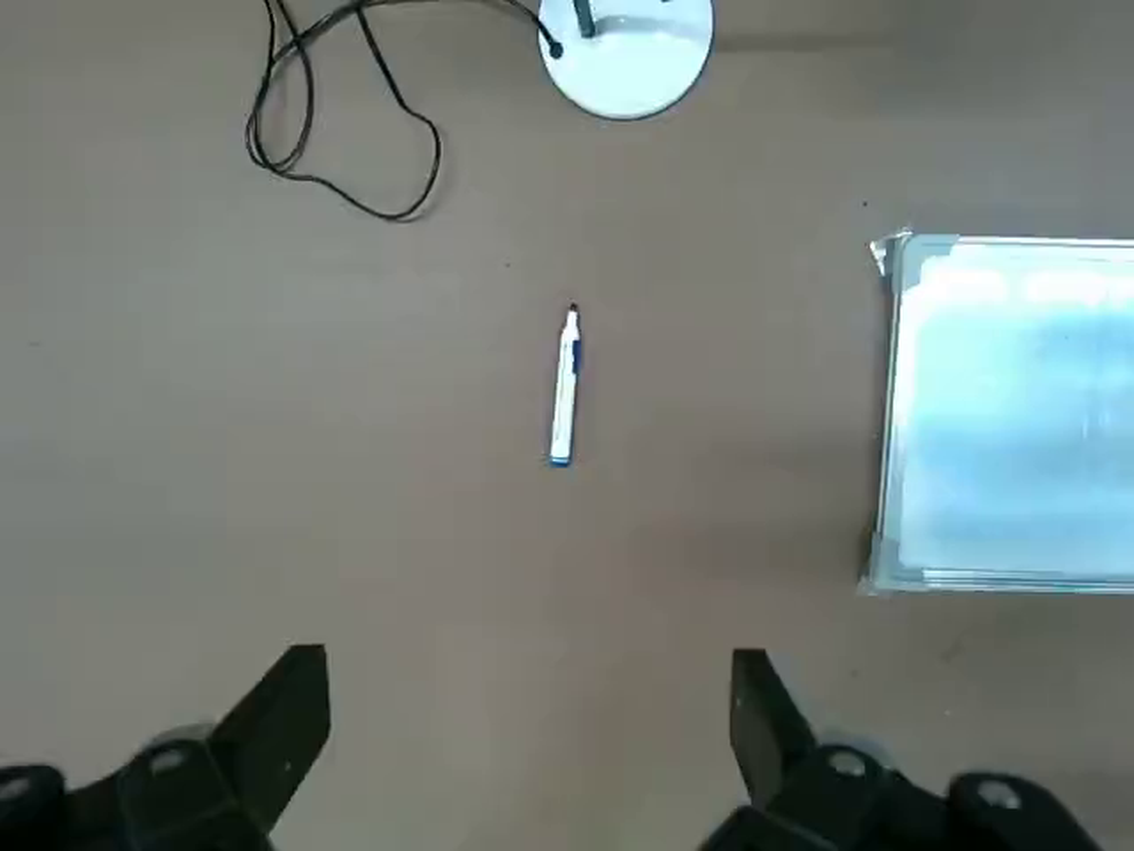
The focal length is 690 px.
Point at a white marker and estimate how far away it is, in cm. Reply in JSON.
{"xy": [569, 341], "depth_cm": 57.6}
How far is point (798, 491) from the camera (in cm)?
58.9
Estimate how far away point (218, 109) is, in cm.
57.1
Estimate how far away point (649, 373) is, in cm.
58.2
